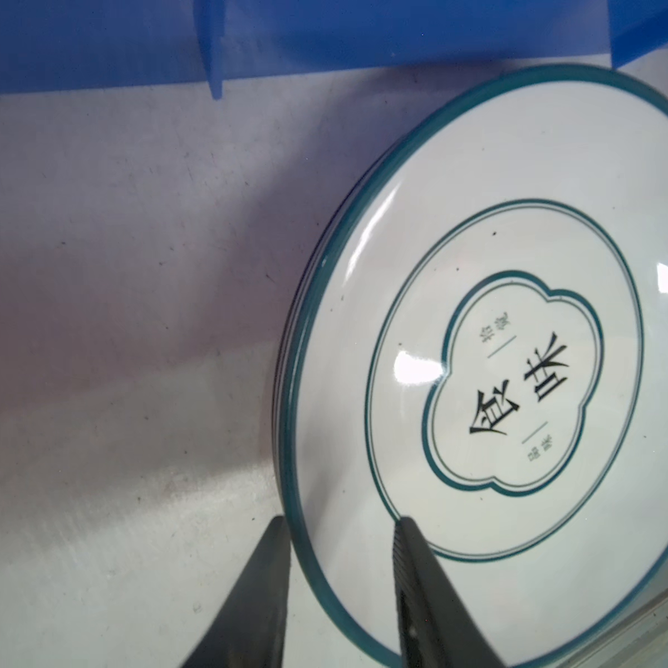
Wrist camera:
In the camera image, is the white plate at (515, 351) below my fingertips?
No
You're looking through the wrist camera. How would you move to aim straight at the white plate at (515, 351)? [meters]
Right by 0.066 meters / up by 0.018 meters
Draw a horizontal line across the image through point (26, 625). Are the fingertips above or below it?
Above
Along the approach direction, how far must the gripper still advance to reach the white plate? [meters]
Approximately 0.058 meters
